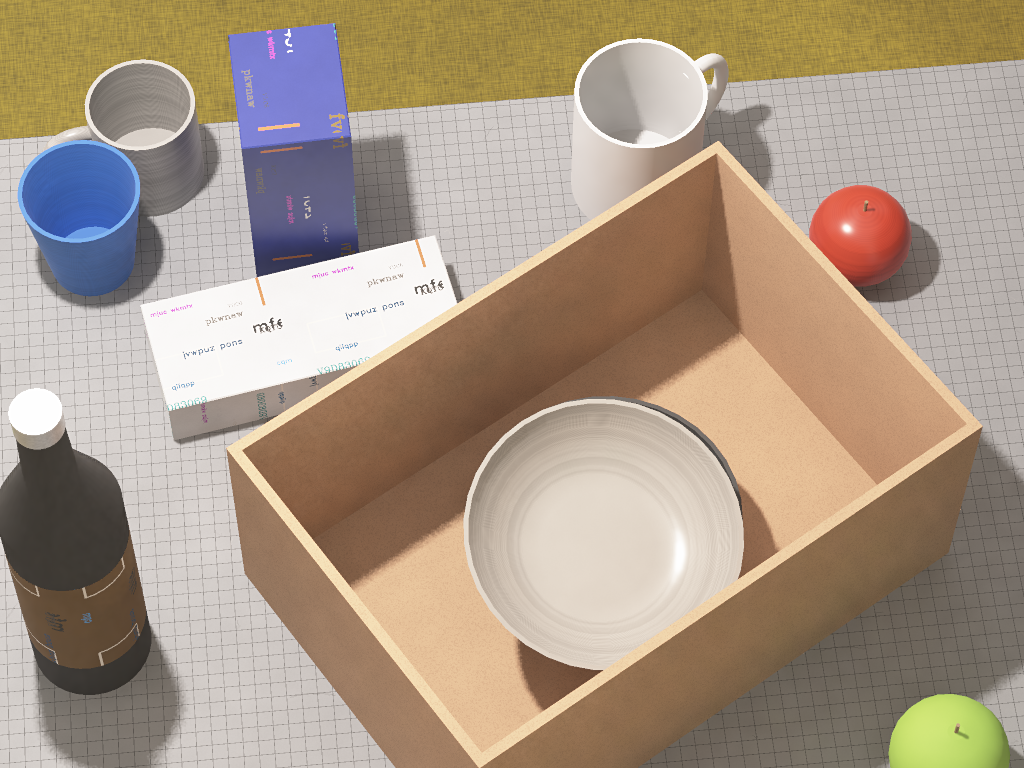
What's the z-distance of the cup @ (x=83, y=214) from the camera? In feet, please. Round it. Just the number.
7
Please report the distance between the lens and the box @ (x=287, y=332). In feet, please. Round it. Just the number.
7
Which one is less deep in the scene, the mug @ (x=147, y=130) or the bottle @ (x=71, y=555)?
bottle
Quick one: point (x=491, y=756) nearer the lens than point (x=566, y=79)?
yes
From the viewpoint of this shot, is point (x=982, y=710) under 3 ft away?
no
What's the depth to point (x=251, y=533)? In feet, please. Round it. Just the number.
7
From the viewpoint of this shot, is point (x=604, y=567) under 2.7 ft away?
no
